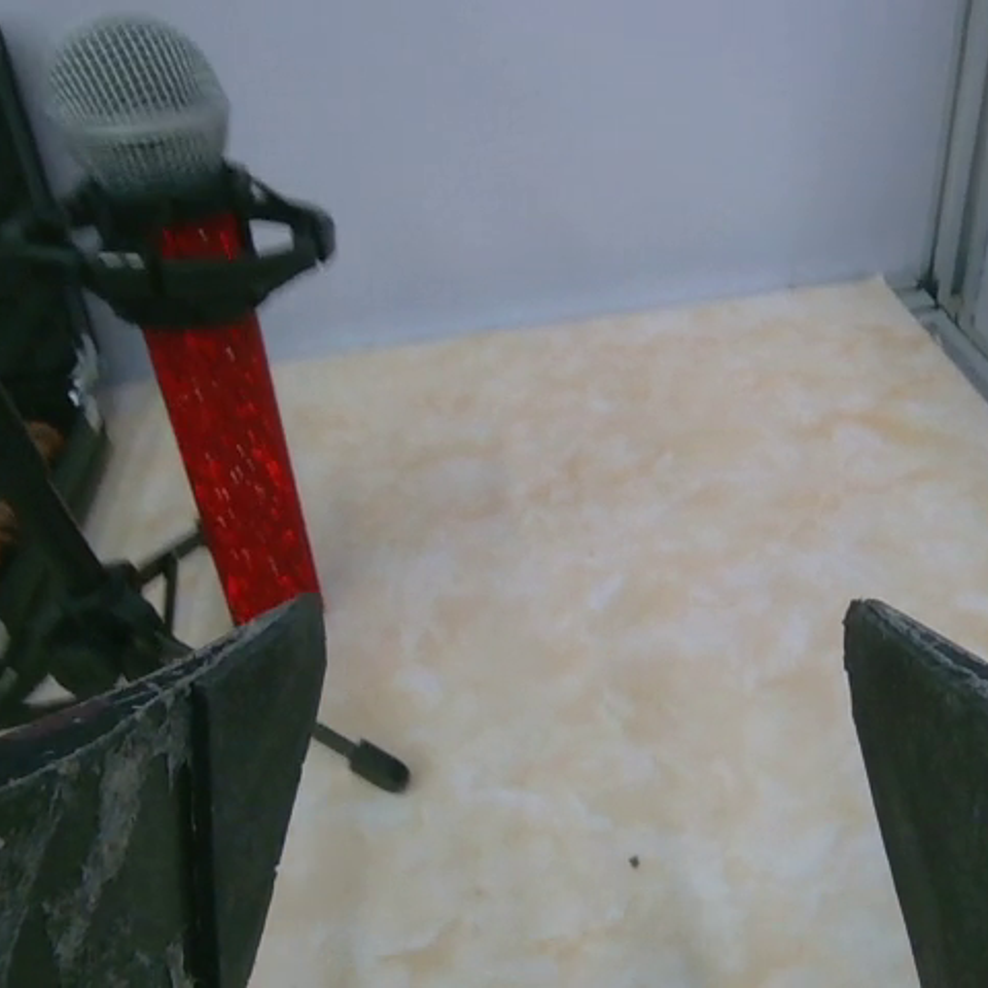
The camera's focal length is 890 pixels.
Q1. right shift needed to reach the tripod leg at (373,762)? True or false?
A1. False.

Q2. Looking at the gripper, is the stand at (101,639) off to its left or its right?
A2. Left.

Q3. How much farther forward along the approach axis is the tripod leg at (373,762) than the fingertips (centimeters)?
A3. 5.1 cm.

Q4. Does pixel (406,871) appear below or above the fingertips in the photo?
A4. Below.

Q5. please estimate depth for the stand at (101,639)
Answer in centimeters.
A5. 30.9 cm.

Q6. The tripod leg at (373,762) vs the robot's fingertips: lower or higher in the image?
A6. Lower.

